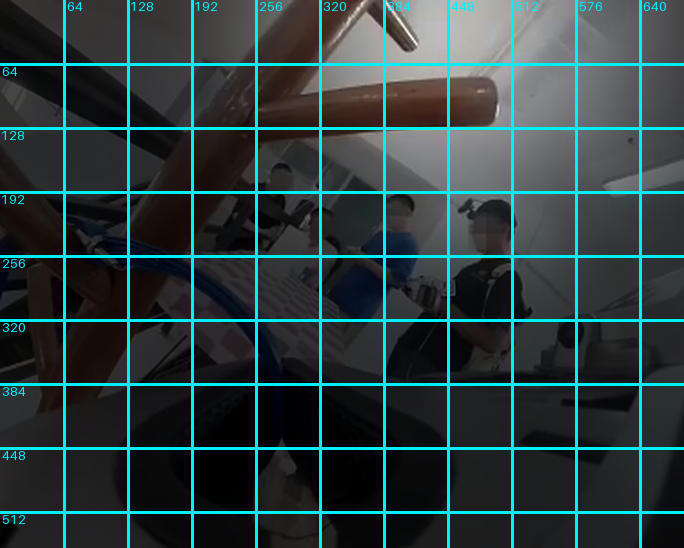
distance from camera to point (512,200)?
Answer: Looks like 9.2 ft.
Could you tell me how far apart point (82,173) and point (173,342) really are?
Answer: roughly 5.2 ft
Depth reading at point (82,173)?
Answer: That's 4.6 ft.
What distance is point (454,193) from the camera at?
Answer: 9.1 ft.
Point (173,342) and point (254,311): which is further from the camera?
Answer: Point (173,342) is the more distant one.
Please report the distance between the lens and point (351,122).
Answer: 0.3 ft or so.
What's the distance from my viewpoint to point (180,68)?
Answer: I'd say 8.3 ft.
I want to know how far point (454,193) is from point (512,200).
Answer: Just about 2.2 ft.
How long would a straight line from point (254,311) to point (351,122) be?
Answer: That's roughly 2.3 ft.
